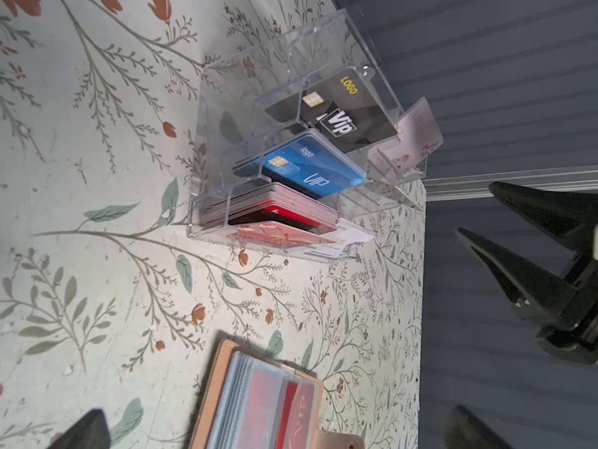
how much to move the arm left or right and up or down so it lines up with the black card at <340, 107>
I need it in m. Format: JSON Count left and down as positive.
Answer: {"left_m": -0.041, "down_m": -0.060}
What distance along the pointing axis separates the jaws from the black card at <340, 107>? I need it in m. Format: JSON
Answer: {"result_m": 0.147}
